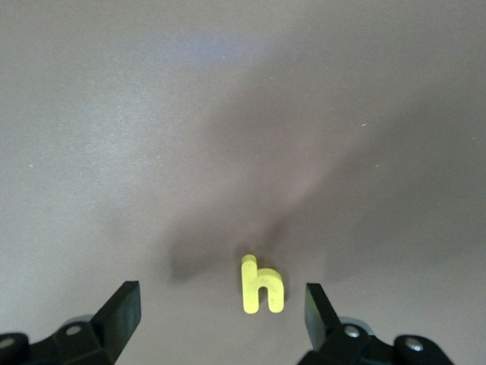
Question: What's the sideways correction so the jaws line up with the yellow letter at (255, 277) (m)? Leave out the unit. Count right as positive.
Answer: +0.017

